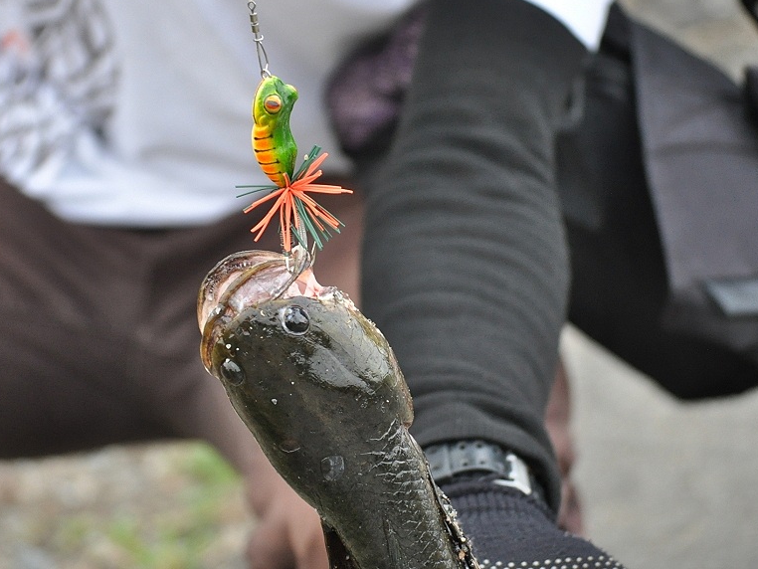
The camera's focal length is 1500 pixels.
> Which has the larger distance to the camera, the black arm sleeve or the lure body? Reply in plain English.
Between the black arm sleeve and the lure body, the more distant from the lens is the black arm sleeve.
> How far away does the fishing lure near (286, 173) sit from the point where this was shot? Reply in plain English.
Seen from the camera, the fishing lure near (286, 173) lies at a depth of 63.5 cm.
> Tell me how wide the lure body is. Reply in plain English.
The lure body has a width of 1.6 cm.
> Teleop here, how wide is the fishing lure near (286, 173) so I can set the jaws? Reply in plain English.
A grasp on the fishing lure near (286, 173) requires a jaw opening of about 3.8 cm.
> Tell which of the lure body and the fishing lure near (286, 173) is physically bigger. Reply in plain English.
Out of the fishing lure near (286, 173) and the lure body, the one that is bigger in person is the fishing lure.
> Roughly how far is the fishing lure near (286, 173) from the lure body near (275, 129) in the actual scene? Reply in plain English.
A string stretched from the fishing lure near (286, 173) to the lure body near (275, 129) would measure 2.5 cm.
